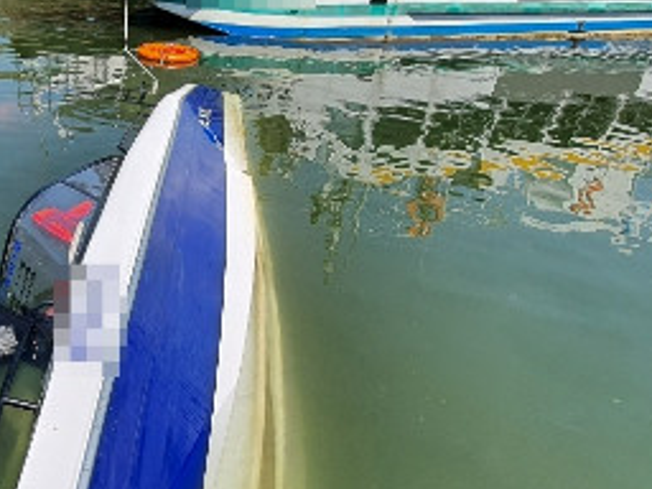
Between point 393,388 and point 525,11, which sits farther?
point 525,11

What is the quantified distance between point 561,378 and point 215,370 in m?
2.62

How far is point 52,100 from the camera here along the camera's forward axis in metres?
9.63

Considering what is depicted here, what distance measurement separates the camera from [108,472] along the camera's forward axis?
9.31 ft

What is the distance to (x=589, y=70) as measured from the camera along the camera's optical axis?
1518 centimetres

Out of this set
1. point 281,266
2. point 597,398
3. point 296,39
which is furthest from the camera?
point 296,39

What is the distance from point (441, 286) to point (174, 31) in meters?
9.73

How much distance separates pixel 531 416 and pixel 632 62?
12639 millimetres

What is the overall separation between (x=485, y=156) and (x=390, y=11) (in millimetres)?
5609

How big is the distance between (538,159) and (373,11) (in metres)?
5.61

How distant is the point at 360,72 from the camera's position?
43.5 feet

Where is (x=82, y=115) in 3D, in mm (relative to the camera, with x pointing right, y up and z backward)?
(-2989, 1575, -9247)

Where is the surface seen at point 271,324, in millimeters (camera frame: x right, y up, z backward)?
(-400, -545, -5350)

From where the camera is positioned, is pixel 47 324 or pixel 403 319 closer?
pixel 47 324

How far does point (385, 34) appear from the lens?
14.8 metres

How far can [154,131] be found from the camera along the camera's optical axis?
6161 mm

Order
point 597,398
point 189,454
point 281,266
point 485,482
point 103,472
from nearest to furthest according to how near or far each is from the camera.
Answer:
point 103,472 < point 189,454 < point 485,482 < point 597,398 < point 281,266

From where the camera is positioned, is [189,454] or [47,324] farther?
[47,324]

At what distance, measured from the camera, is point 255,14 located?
540 inches

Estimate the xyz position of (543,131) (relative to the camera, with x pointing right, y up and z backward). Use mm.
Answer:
(2767, 1504, -11305)

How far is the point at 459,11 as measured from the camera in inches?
600

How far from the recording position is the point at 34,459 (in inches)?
108

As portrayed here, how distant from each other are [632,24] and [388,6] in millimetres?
5850
